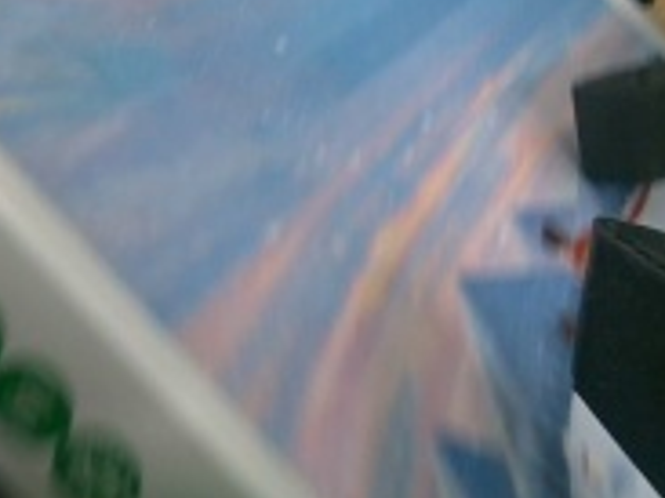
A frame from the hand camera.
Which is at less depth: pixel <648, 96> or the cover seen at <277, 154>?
The cover seen at <277, 154> is nearer the lens.
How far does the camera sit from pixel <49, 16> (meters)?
Estimated at 0.096 m.
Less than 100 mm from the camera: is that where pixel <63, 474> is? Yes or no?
yes
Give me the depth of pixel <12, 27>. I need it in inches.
3.6 in, roughly.
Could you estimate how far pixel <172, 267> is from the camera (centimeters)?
8.9 cm from the camera.
